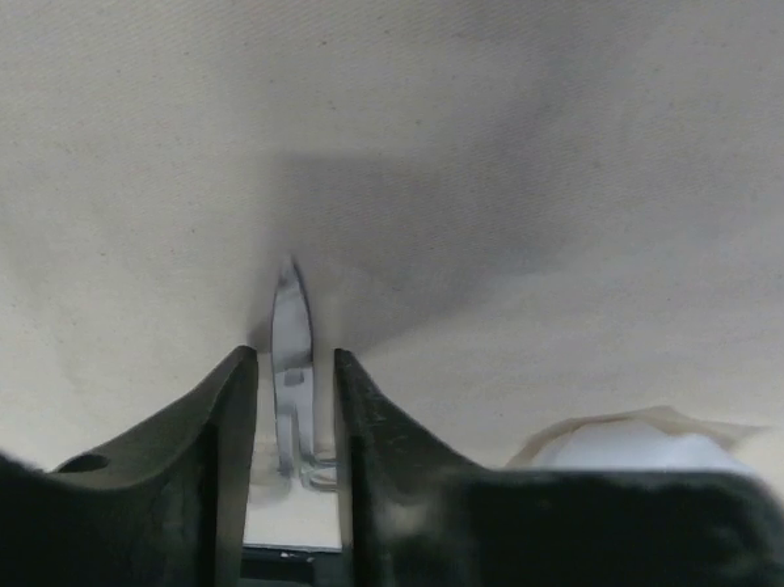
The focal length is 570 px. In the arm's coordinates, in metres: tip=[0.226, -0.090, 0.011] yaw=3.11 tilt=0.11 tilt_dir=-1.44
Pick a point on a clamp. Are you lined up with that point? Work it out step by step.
Clamp: pixel (291, 328)
Going straight down, the gripper lands at: (295, 356)
Error right in the image: about -0.001 m
Error up in the image: about 0.012 m
Image right, in the arm's axes = (cos(yaw), sin(yaw)) = (cos(3.11), sin(3.11)) = (-1.000, 0.032)
Image up, in the arm's axes = (-sin(yaw), cos(yaw)) = (-0.032, -1.000)
Move = error right * image right + error up * image up = -0.001 * (-1.000, 0.032) + 0.012 * (-0.032, -1.000) = (0.001, -0.012) m
New position = tip + move = (0.226, -0.090) + (0.001, -0.012) = (0.227, -0.102) m
Distance to move = sqrt(0.001^2 + (-0.012)^2) = 0.012 m
Lined up (within 0.02 m)? 0.012 < 0.02, so yes
